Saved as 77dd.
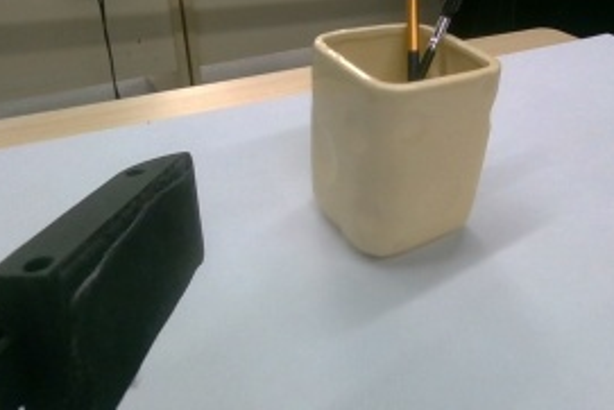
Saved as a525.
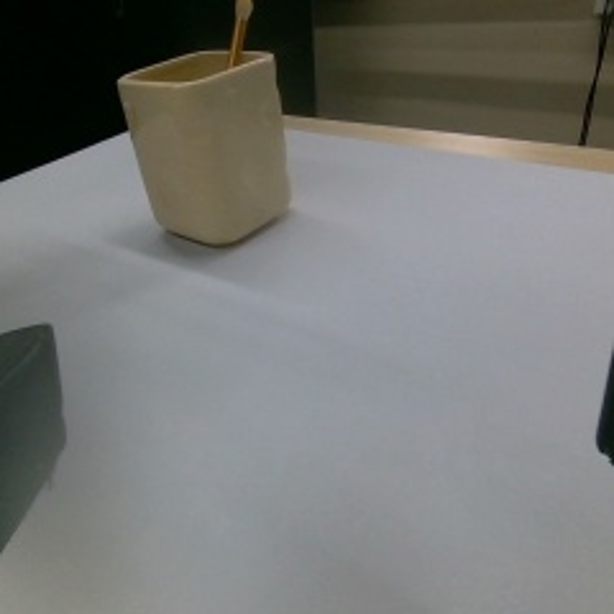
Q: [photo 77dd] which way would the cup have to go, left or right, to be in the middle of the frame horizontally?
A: Left
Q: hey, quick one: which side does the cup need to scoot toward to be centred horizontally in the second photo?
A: Right
